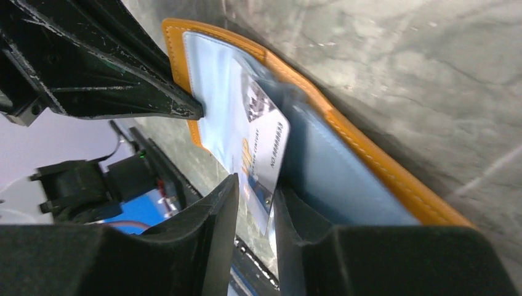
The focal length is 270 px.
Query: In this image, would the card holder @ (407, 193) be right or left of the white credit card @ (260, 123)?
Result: right
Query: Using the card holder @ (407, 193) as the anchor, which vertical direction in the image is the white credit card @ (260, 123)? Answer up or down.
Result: up
